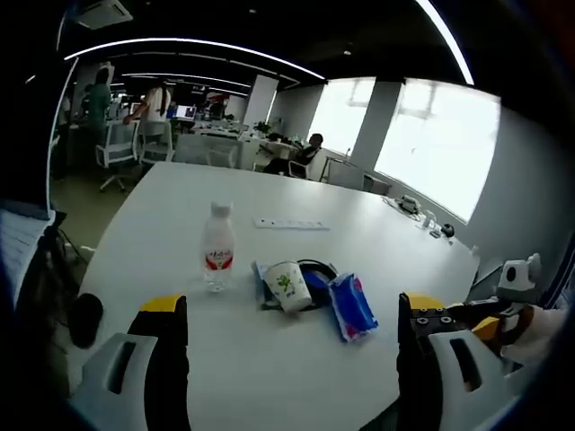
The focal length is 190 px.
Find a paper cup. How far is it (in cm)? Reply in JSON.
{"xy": [284, 278], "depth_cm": 31.7}
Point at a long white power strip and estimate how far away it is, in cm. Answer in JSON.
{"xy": [262, 224], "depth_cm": 59.7}
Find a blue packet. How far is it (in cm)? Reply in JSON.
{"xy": [356, 319], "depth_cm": 30.9}
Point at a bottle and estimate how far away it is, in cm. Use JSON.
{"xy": [218, 244], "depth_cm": 26.8}
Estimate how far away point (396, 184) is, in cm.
250.6
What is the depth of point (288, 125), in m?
5.360
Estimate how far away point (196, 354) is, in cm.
19.3
